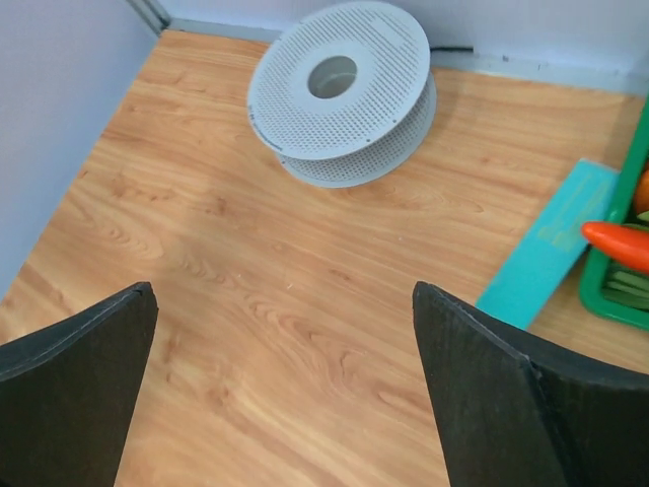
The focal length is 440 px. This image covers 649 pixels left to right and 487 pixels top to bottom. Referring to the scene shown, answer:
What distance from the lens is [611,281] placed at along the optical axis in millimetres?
346

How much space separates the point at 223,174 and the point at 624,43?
432 millimetres

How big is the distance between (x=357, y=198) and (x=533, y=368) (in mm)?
405

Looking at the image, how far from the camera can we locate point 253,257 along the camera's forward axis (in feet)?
1.625

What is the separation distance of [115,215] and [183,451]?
33.2 cm

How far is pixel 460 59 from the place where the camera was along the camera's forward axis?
0.499 metres

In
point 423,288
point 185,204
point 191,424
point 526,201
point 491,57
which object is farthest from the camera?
point 185,204

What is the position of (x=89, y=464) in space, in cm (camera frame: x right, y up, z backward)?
(-5.5, -5.1, -9.6)

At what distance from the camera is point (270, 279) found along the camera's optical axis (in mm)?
479

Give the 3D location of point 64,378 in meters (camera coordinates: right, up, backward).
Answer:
(-0.053, -0.028, -0.084)

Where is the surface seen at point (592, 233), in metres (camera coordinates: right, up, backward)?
(0.186, 0.007, -0.320)

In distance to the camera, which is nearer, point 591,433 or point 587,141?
point 591,433

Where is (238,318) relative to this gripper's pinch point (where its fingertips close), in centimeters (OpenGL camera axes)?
(-7.5, -6.5, -32.6)

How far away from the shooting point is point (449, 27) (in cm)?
48.2

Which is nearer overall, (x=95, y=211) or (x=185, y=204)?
(x=185, y=204)

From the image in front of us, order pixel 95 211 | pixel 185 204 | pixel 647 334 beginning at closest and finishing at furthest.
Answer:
pixel 647 334 < pixel 185 204 < pixel 95 211

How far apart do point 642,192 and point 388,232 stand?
8.05 inches

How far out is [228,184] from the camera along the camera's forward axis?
54.3 cm

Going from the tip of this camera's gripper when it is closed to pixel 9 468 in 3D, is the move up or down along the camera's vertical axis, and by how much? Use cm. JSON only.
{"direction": "down", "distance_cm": 2.1}

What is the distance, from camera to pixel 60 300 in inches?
22.42

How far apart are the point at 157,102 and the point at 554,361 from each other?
26.57 inches

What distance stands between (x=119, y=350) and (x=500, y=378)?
0.093 meters

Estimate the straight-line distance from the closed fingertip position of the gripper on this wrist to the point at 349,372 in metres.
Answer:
0.293

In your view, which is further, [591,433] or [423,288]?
[423,288]

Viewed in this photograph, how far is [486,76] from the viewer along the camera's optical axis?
18.87 inches

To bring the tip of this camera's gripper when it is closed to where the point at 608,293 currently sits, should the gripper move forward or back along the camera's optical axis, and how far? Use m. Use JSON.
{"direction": "forward", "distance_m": 0.191}

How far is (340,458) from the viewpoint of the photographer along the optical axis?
15.55 inches
